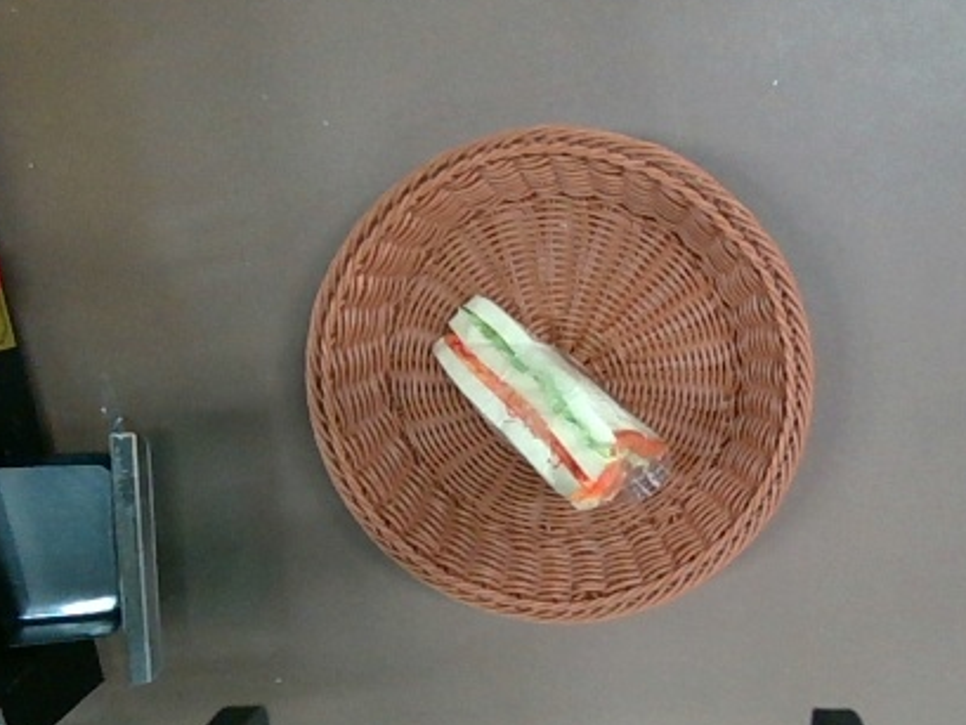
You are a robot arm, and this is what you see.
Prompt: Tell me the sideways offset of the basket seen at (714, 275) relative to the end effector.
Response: right by 2.9 inches

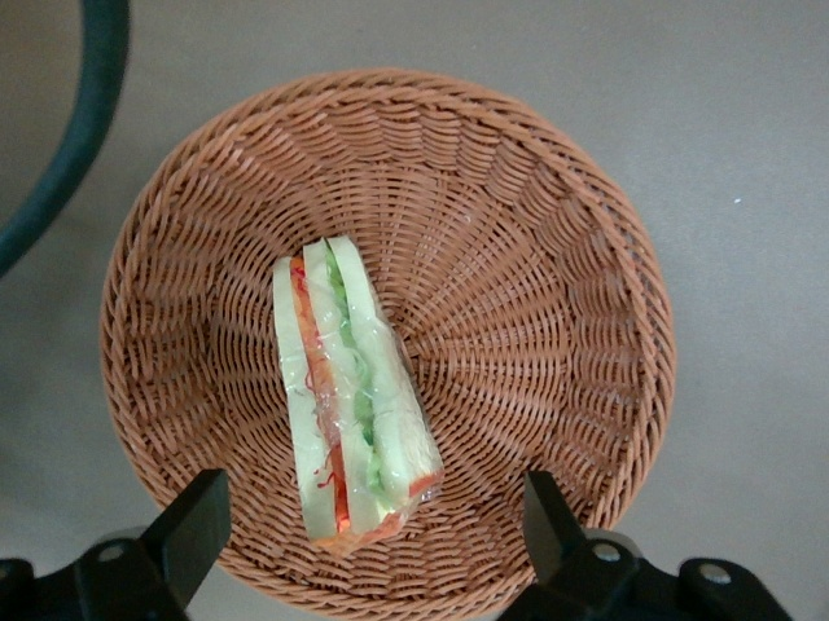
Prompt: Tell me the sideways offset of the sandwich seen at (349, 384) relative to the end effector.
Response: left by 0.7 inches

